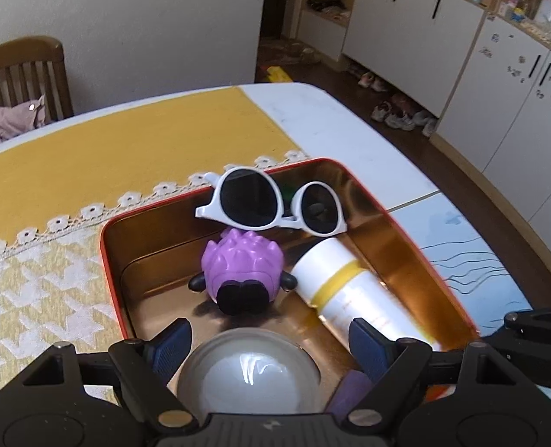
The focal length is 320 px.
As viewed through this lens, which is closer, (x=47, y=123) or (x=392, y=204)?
(x=392, y=204)

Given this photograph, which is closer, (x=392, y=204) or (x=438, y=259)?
(x=438, y=259)

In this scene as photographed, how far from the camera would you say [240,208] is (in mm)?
210

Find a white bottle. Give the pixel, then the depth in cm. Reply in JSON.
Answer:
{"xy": [343, 291], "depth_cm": 18.8}

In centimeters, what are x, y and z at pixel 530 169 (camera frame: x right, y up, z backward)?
(137.2, 32.4, -133.3)

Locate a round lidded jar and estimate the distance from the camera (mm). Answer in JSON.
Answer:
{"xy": [250, 384], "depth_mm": 125}

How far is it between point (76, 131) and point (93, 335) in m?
0.268

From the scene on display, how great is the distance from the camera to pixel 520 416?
0.150 feet

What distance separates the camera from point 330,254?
203 millimetres

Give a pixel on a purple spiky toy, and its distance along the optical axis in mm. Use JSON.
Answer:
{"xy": [244, 265], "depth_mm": 188}

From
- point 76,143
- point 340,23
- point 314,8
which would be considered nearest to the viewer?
point 76,143

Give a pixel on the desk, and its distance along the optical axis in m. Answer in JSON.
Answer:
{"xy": [170, 144], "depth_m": 0.333}

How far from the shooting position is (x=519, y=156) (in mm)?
1374

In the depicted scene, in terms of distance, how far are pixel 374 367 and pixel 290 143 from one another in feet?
0.963

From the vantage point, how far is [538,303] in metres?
1.193

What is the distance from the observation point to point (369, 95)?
2.204 meters

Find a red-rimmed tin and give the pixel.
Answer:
(112,270)

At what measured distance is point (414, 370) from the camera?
7.6cm

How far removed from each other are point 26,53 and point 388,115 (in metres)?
1.937

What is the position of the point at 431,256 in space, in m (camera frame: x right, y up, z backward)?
(0.151, -0.030, -0.288)

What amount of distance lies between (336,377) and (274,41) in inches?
119.59

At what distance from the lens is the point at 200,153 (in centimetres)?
32.9
